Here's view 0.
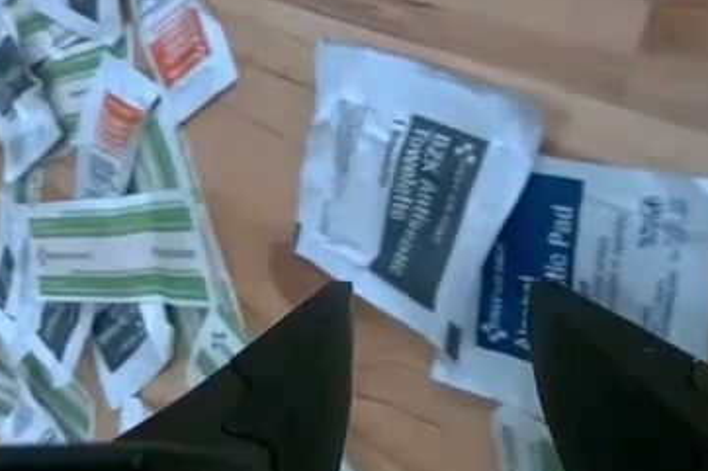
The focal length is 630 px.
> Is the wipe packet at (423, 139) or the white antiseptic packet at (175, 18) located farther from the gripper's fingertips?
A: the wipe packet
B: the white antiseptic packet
B
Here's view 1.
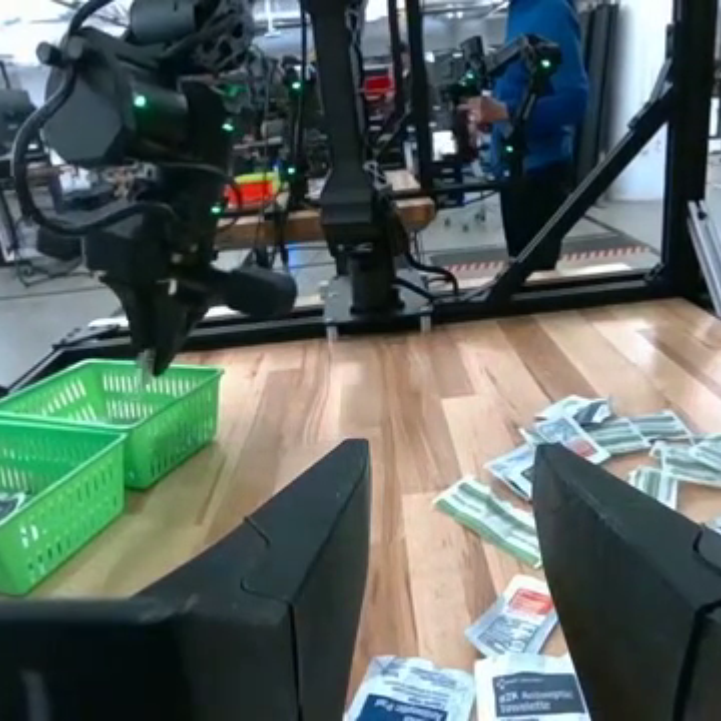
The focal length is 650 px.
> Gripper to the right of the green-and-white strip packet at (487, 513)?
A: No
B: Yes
A
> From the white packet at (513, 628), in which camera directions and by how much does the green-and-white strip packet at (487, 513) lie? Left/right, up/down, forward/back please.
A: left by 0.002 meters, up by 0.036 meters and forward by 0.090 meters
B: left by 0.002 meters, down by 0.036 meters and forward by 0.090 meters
A
